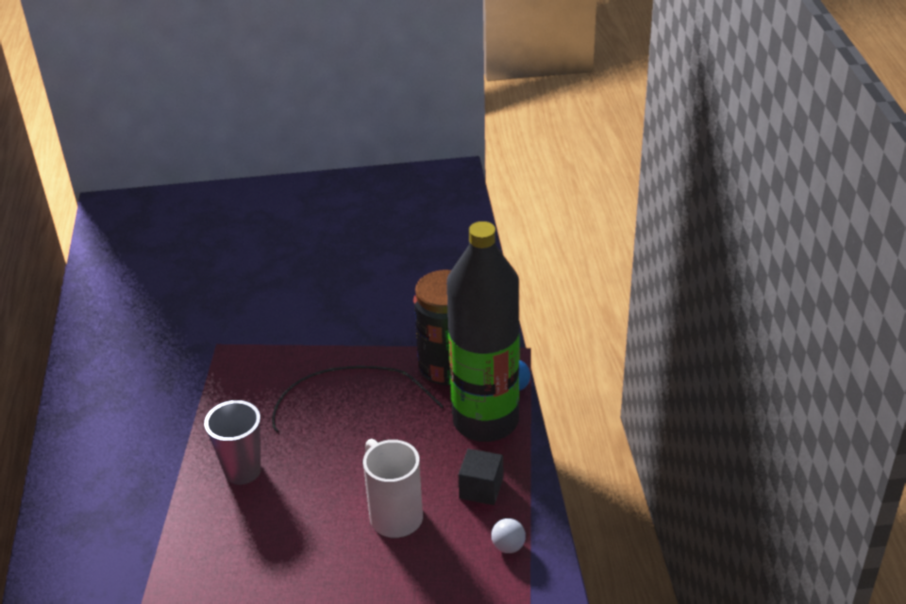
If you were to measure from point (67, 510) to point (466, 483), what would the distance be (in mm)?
498

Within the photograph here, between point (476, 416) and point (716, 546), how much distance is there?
0.574 m

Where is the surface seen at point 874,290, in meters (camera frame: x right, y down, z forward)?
(0.422, -0.012, 1.249)

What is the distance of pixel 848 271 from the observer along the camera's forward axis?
1.309m

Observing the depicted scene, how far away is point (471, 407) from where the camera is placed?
1.580 m

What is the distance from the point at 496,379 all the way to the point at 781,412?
1.190 feet

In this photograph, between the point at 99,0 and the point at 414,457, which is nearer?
the point at 414,457

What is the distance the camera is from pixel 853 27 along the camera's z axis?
3.854 m

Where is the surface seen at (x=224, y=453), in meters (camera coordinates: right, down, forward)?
(-0.280, 0.186, 1.529)

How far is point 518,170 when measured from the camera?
130.62 inches

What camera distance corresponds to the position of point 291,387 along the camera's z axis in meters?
1.699

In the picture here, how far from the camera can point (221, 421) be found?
1561 mm

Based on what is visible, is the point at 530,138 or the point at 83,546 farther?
the point at 530,138

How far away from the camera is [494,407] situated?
1.576 meters

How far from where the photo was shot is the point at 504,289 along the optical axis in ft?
4.821

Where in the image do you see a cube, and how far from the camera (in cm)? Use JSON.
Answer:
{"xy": [480, 477], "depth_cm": 151.0}

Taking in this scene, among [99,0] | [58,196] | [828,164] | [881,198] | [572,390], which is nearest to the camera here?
[881,198]

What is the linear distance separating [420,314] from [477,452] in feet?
0.670
